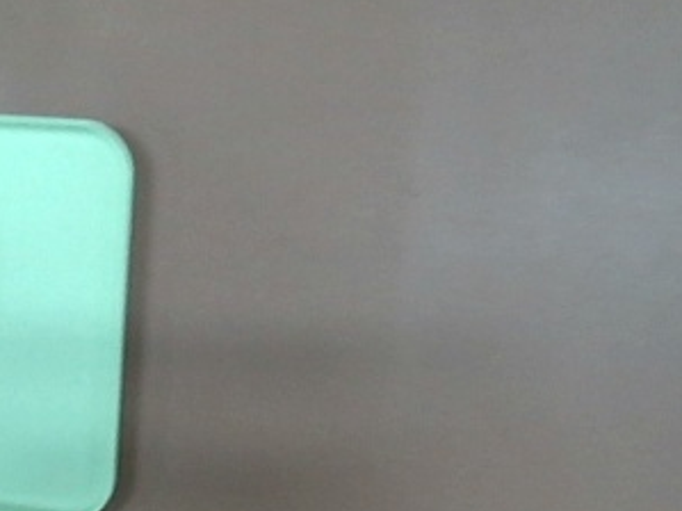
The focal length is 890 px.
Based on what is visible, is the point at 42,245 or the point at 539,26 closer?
the point at 539,26

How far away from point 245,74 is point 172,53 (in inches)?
1.97

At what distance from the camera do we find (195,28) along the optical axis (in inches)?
22.64

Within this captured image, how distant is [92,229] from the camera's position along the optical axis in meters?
0.578

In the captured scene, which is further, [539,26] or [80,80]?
[80,80]

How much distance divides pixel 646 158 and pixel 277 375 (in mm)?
262

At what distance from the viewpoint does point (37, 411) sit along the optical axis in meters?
0.580

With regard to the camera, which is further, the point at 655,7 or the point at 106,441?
the point at 106,441

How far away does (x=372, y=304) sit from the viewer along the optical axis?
55.5 cm

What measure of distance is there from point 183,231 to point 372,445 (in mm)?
184

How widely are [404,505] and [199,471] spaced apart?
0.136 metres

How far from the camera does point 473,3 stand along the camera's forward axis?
552 millimetres

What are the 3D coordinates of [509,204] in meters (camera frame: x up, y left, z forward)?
(0.030, -0.103, 0.546)

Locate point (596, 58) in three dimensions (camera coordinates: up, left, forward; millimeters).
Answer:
(116, -152, 541)

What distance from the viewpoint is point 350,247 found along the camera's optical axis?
55.8cm

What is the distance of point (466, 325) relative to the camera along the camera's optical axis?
54.7cm

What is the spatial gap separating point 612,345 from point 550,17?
20.1 centimetres

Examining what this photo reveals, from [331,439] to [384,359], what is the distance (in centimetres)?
6.1

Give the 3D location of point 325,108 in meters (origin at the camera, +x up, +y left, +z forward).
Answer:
(0.091, 0.010, 0.563)

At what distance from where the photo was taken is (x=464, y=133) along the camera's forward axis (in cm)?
55.1

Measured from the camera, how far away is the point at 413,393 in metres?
0.550
